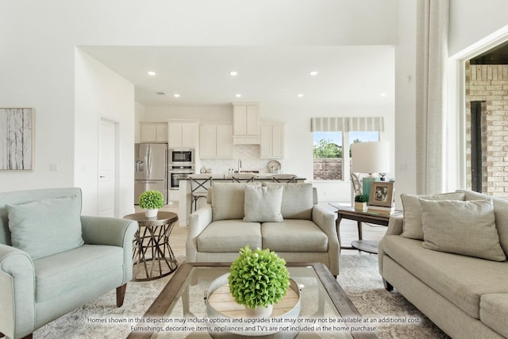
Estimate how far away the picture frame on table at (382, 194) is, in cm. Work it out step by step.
Endpoints: (380, 181), (380, 206)
Actual size ≈ 28.4 cm
Size in the image = 206 - 181 = 25 px
Focal length ≈ 250 px
Depth = focal length * actual size / size in the image = 250 * 28.4 / 25 = 284.0 cm
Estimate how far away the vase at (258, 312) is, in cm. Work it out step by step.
Endpoints: (245, 312), (272, 311)
Actual size ≈ 12.5 cm
Size in the image = sqrt((272 - 245)^2 + (312 - 311)^2) = 27 px
Depth = focal length * actual size / size in the image = 250 * 12.5 / 27 = 115.7 cm
